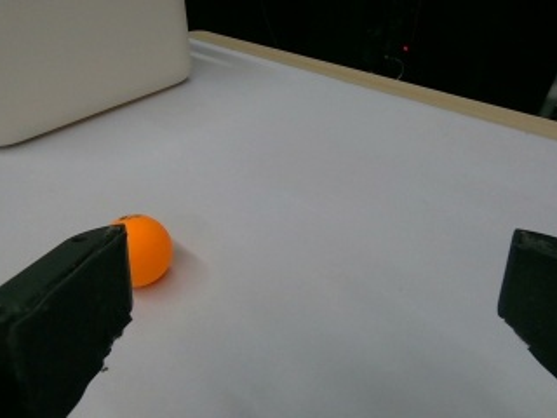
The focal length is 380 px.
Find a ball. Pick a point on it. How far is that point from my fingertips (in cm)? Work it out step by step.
Where the fingertips would meet: at (306, 230), depth ≈ 11.2 cm
Ball: at (143, 249), depth ≈ 19.7 cm
Ahead = object depth - fingertip depth = 19.7 - 11.2 = 8.5 cm
Right of the fingertips ≈ -7.8 cm
Down from the fingertips ≈ 1.5 cm
Distance = √(ahead² + right² + down²) = √(8.5² + (-7.8)² + 1.5²) = 11.6 cm
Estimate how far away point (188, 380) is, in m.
0.175
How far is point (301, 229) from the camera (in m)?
0.255
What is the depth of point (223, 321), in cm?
20.0
